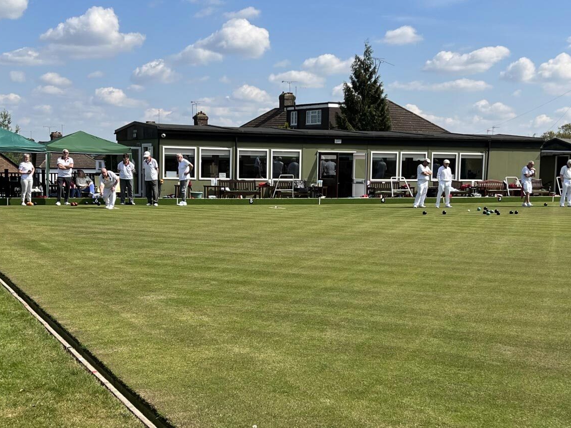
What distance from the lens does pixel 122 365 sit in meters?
4.74

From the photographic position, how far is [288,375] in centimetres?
462

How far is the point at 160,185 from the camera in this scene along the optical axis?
1073 inches

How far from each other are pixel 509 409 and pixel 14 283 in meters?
5.77

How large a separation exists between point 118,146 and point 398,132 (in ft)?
49.7

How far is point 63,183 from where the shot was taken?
24195 millimetres

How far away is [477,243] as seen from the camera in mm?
12224

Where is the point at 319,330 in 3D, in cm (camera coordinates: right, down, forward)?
(30, 105, 580)

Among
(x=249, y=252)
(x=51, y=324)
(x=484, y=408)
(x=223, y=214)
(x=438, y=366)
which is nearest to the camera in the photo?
(x=484, y=408)

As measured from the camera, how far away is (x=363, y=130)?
47.8 meters

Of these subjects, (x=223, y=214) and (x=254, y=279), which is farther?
(x=223, y=214)

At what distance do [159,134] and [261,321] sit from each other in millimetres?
22407

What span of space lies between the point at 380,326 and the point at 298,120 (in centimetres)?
4424

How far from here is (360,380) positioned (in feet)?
15.0

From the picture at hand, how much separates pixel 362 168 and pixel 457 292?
24.5 meters

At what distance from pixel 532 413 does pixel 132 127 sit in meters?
28.6

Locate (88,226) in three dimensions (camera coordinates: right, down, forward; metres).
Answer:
(-4.26, 0.27, 13.79)

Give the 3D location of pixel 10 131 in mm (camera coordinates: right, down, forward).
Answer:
(-10164, -3048, 23542)

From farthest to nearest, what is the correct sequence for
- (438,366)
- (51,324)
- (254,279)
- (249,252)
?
(249,252)
(254,279)
(51,324)
(438,366)

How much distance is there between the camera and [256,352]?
5.09m

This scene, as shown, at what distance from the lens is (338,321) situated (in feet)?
20.0

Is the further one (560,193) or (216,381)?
(560,193)

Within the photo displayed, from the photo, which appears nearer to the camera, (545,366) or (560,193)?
(545,366)
